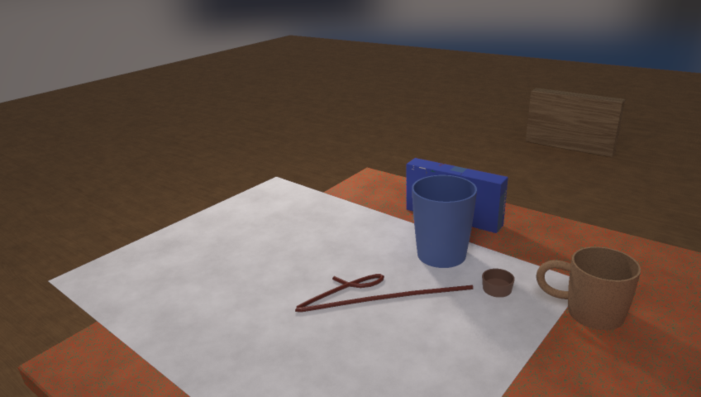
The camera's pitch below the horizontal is 26 degrees.
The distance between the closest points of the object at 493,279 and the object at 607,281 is 31 mm.
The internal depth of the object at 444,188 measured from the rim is 105 mm.
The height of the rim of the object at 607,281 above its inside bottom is 66 mm.
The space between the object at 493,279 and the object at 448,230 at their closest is 48 mm.
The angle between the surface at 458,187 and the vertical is 3 degrees.
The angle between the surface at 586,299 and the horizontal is 87 degrees.
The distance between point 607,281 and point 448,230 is 205 mm.
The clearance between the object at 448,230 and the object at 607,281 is 111 mm.
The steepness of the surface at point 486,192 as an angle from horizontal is 90 degrees.
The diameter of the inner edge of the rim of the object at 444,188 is 84 mm.
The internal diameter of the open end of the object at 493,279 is 38 mm.
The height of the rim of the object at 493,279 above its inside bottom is 14 mm.
